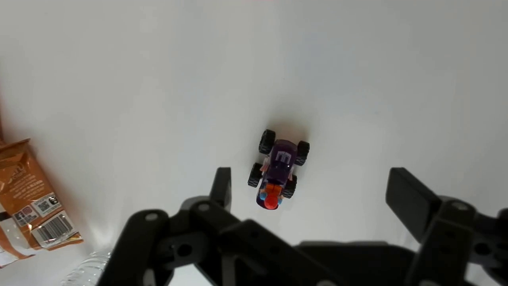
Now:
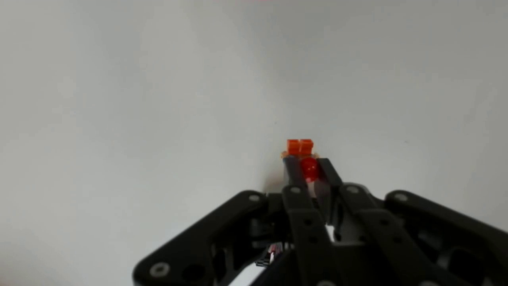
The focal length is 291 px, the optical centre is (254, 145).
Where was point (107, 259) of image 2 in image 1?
[140, 164]
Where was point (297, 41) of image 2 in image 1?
[310, 23]
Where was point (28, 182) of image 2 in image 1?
[103, 90]
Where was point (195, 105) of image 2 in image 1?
[232, 55]
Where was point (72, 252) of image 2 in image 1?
[116, 152]
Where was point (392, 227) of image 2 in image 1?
on the gripper
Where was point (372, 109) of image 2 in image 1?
[356, 81]
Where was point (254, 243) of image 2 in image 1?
on the gripper
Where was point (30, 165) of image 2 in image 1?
[108, 77]
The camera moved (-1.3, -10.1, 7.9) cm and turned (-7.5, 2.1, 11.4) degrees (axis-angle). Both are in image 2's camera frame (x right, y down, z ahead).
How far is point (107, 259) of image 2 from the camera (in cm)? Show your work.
Same point in image 1: (140, 164)
Lens distortion: small
Corrected for the turn = (140, 164) rotated by (7.5, -2.1, -11.4) degrees = (130, 150)
Parallax in y = 150 - 259 = -109 px
Pixels from centre = 150 - 145 = 5 px
Depth = (focal length * move down - pixels from centre * move ahead) / parallax = (291 * (-10.1) - 5 * 7.9) / (-109) = (-2939.1 - 39.5) / (-109) = -2978.6 / (-109) = 27.3 cm
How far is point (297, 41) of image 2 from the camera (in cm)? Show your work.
Same point in image 1: (310, 23)
Lens distortion: small
Corrected for the turn = (310, 23) rotated by (7.5, -2.1, -11.4) degrees = (272, -32)
Parallax in y = -32 - 41 = -73 px
Pixels from centre = -32 - 145 = -177 px
Depth = (focal length * move down - pixels from centre * move ahead) / parallax = (291 * (-10.1) - (-177) * 7.9) / (-73) = (-2939.1 - (-1398.3)) / (-73) = -1540.8 / (-73) = 21.1 cm
